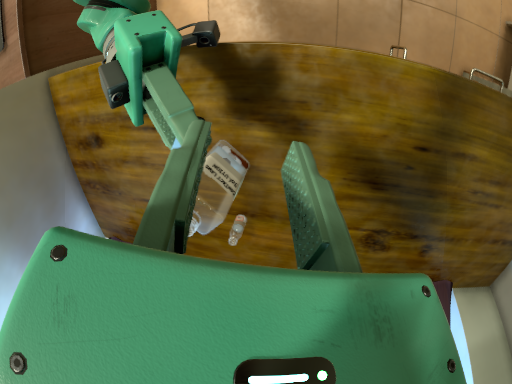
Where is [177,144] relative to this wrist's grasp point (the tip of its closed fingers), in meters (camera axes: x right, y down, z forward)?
(-0.057, -0.006, 0.040)

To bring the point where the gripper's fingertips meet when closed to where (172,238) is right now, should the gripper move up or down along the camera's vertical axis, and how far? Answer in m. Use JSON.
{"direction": "down", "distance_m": 0.046}

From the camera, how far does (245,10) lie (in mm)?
906

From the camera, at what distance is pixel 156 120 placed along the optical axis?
0.205m

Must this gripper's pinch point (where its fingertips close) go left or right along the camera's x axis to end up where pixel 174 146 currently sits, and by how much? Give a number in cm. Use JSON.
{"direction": "left", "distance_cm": 6.0}

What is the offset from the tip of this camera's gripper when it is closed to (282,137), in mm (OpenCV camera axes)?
(55, -71, 307)

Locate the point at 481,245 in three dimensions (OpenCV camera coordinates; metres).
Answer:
(0.650, 0.154, 0.477)

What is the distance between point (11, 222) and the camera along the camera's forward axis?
412 millimetres

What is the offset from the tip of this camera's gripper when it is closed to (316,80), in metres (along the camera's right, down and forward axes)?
(0.107, -0.157, 0.232)

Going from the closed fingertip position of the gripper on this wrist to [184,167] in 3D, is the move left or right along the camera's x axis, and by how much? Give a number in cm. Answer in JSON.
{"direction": "left", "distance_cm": 2.2}

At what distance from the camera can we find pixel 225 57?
38.1 cm

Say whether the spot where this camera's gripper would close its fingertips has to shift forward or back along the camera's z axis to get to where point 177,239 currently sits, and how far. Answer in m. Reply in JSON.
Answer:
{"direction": "back", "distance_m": 0.066}

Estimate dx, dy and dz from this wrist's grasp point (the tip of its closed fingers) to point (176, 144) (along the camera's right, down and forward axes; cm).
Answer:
(-5.8, -0.6, 4.1)

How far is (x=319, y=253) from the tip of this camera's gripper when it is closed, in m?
0.084

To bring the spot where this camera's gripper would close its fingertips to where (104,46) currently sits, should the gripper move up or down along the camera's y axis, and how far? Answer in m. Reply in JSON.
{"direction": "up", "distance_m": 0.118}

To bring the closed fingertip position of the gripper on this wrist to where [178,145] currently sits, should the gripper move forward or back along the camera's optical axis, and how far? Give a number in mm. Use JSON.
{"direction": "forward", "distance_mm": 40}

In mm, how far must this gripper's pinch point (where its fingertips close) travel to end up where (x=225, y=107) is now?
325
